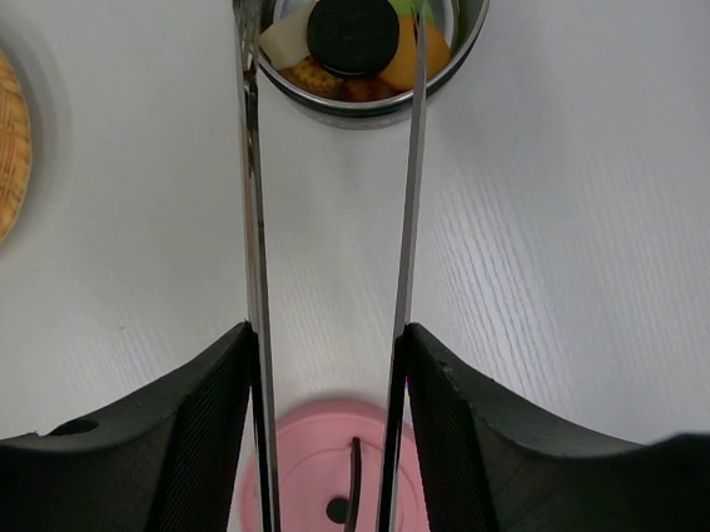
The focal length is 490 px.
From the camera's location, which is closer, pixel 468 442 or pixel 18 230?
pixel 468 442

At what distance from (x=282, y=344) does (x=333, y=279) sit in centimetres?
5.1

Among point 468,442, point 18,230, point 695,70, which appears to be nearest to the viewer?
point 468,442

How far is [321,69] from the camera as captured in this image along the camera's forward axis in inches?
9.41

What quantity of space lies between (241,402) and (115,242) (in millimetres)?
217

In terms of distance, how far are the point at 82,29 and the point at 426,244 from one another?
0.240 m

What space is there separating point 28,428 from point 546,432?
34.3cm

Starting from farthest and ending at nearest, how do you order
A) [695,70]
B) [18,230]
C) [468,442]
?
[18,230] → [695,70] → [468,442]

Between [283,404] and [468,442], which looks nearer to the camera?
[468,442]

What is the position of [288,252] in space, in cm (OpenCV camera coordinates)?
(-3.9, -0.8, 29.0)

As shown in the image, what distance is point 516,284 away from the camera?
28.7 centimetres

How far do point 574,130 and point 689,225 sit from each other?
0.085 metres

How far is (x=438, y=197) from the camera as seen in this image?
0.933ft

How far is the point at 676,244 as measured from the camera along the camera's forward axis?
0.282m

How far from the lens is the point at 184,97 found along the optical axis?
284mm

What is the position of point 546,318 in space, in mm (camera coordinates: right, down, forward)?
(111, 31, 288)

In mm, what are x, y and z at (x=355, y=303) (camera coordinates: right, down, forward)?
(0, 22, 292)

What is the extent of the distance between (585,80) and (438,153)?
0.090 m

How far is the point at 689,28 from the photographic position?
10.72 inches

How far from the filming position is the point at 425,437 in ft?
0.358

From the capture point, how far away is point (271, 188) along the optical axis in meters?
0.287

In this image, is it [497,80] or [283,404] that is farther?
[283,404]

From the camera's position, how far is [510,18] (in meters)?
0.274
